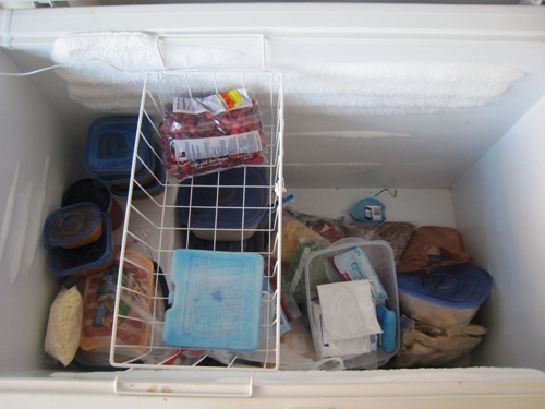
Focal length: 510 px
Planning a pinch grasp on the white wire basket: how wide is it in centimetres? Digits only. 27.5
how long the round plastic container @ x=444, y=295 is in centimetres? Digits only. 18.7
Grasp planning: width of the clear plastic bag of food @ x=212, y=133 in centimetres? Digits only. 16.7
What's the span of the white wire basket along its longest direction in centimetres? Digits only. 52.3
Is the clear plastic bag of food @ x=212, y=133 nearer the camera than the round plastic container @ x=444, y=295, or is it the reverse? clear plastic bag of food
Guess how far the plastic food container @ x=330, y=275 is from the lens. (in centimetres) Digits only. 104.8
